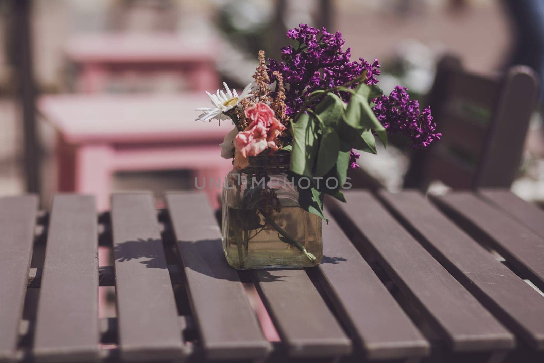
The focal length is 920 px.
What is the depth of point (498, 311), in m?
0.80
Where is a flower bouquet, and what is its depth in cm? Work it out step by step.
Pixel: (301, 146)
Endpoints: (232, 265), (349, 50)
Size in the image = sqrt((349 - 232)**2 + (265 - 50)**2) = 245 px
True size ~ 21.4 cm
Depth = focal length * true size / size in the image = 920 * 21.4 / 245 = 80.4 cm
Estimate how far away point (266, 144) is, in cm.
77.2
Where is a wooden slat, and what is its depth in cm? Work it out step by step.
Pixel: (423, 278)
Endpoints: (346, 193), (493, 348)
Size in the image = sqrt((493 - 346)**2 + (348 - 193)**2) = 214 px
True size ~ 19.6 cm
Depth = focal length * true size / size in the image = 920 * 19.6 / 214 = 84.3 cm
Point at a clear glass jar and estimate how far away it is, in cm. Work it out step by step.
Pixel: (268, 218)
Endpoints: (249, 158), (288, 266)
Size in the image = sqrt((288 - 249)**2 + (266 - 158)**2) = 115 px
True size ~ 10.3 cm
Depth = focal length * true size / size in the image = 920 * 10.3 / 115 = 82.4 cm
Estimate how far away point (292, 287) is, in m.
0.82
